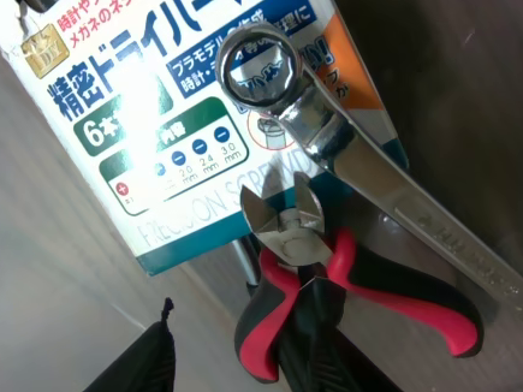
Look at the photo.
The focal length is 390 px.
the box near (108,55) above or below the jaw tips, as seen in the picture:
above
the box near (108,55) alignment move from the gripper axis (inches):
left: 1, up: 3
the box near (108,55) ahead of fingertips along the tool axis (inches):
1
